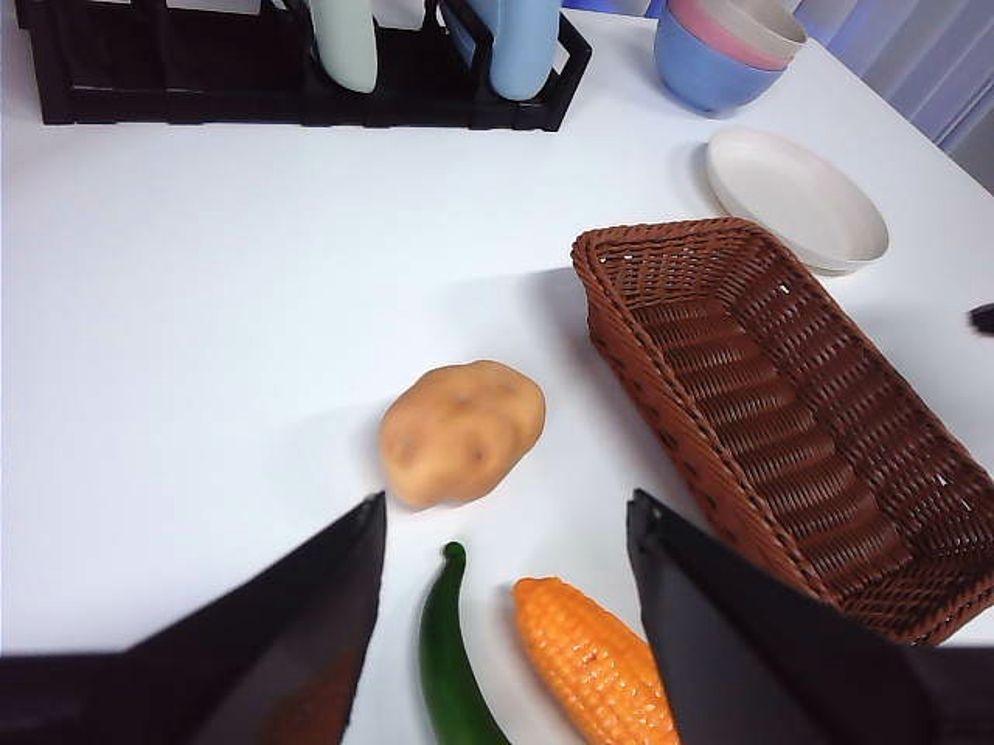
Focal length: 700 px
To grasp the potato, the jaws have to slide left.
